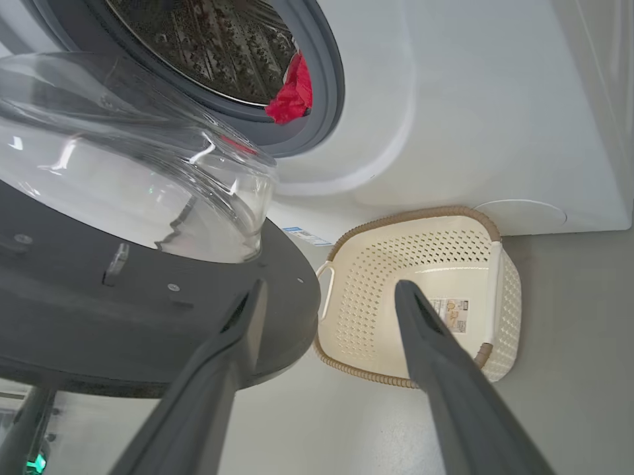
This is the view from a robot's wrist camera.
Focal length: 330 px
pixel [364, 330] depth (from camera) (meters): 0.55
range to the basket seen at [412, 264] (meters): 0.55
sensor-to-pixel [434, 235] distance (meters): 0.46
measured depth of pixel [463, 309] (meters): 0.46
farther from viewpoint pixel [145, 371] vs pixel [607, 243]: pixel [607, 243]
